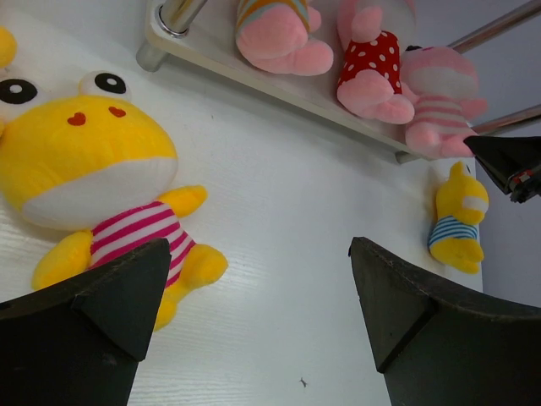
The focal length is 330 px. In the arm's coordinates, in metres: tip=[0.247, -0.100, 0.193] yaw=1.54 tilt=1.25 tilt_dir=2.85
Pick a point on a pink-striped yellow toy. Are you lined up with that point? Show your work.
Pink-striped yellow toy: pixel (93, 161)
Where the gripper would land if it went straight down: (137, 271)
Gap right in the picture ≈ -0.057 m
Gap up in the picture ≈ 0.061 m
Picture right, in the arm's axes = (cos(yaw), sin(yaw)) = (cos(1.54), sin(1.54)) = (0.031, 1.000)
Picture up, in the arm's axes = (-sin(yaw), cos(yaw)) = (-1.000, 0.031)
Move = gap right × picture right + gap up × picture up = -0.057 × (0.031, 1.000) + 0.061 × (-1.000, 0.031) = (-0.063, -0.055) m
Goal = tip + move = (0.247, -0.100) + (-0.063, -0.055) = (0.184, -0.155) m
Distance to move = √((-0.063)² + (-0.055)²) = 0.084 m
Lined up (within 0.02 m)? 0.084 ≥ 0.02, so no
